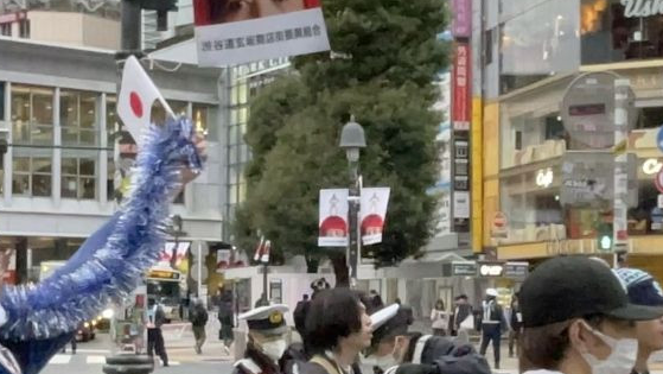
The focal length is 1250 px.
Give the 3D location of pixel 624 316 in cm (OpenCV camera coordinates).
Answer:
(62, 27, 262)

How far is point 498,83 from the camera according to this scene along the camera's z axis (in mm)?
47950

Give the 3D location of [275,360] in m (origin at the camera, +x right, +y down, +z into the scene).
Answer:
(-0.29, 0.90, 6.50)

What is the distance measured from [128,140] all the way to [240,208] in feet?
121

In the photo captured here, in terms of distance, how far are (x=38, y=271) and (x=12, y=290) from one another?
4424 cm

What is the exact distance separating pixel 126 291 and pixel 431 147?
35.3m

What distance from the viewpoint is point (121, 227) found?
371 centimetres

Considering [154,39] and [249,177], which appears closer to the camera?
[154,39]

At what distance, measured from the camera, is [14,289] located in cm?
352

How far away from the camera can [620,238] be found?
1623 cm

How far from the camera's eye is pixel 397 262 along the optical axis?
41.1 metres

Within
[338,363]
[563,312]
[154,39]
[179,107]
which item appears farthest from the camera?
[179,107]

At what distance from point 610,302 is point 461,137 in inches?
1872

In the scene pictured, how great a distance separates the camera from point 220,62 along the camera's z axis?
656cm

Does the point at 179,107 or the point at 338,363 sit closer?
the point at 338,363

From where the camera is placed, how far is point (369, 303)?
534 inches

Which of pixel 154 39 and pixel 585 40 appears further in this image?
pixel 585 40

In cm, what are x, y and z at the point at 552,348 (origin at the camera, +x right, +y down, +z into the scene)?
(47, 34, 263)

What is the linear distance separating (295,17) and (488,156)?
42747 millimetres

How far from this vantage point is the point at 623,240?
16.3 meters

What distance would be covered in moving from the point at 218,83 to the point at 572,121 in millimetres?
42754

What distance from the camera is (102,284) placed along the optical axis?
3.55m

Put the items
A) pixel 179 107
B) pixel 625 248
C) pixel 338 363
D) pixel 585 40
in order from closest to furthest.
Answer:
pixel 338 363
pixel 625 248
pixel 585 40
pixel 179 107
